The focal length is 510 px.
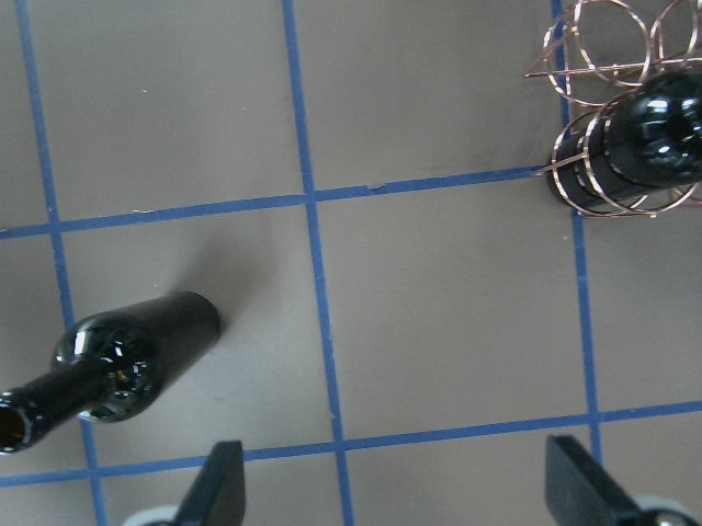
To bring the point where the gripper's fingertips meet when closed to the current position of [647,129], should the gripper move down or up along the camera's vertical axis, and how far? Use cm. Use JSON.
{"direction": "up", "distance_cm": 13.8}

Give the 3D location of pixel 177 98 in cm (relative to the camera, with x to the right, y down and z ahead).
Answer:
(-16.6, -14.9, 46.5)

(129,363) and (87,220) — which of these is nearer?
(129,363)

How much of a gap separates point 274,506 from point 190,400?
0.133 meters

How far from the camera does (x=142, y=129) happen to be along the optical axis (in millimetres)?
468

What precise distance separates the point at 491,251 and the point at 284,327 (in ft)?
0.683

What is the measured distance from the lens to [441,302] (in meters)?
0.479

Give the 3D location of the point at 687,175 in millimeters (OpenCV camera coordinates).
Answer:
(202, -51, 309)

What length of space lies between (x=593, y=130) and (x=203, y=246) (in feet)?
1.121

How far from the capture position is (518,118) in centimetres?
46.6

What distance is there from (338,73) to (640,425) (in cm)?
44.1

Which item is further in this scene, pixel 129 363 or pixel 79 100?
pixel 79 100

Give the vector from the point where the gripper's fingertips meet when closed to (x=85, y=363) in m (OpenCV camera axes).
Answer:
(-0.169, 0.000, 0.133)

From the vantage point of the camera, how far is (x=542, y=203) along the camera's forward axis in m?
0.472

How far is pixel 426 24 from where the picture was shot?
460 millimetres

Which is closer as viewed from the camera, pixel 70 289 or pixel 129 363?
pixel 129 363

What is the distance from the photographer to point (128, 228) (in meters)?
0.474

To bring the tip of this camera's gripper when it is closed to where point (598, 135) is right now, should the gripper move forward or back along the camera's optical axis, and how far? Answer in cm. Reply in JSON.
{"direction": "forward", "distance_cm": 18.6}

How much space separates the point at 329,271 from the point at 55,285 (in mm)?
260

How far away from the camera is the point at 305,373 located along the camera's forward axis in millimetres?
484

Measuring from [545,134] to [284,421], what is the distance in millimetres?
366

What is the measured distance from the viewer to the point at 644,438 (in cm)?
48.9

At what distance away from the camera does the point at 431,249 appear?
475 millimetres

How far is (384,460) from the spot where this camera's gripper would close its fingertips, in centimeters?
35.8

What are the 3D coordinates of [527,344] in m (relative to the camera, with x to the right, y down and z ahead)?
(0.161, 0.081, 0.482)
